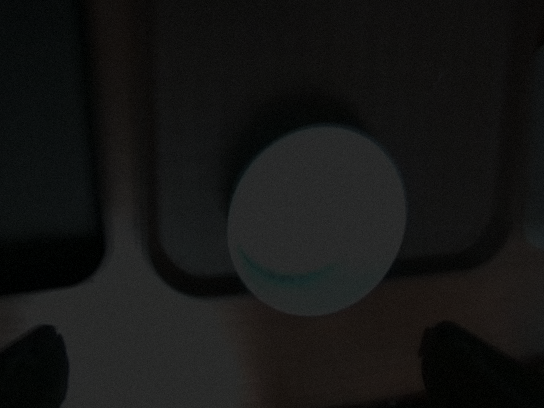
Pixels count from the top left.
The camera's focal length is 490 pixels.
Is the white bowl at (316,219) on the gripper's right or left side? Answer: right
